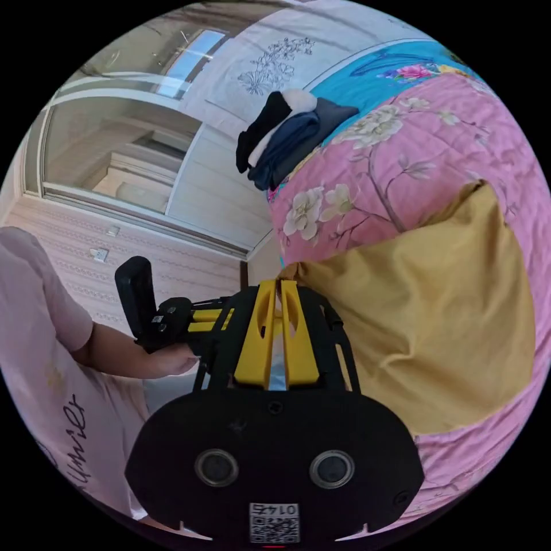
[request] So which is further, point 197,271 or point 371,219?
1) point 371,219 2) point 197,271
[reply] 2)
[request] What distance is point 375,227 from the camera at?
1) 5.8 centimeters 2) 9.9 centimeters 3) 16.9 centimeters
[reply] 3)
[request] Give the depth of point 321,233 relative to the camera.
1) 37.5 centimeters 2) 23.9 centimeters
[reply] 2)
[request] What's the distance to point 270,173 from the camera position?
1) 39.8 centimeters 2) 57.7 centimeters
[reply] 1)
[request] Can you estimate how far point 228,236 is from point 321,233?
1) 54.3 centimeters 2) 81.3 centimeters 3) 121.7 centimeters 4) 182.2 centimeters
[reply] 3)
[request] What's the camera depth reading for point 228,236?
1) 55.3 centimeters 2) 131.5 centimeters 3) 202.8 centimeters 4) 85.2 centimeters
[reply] 2)
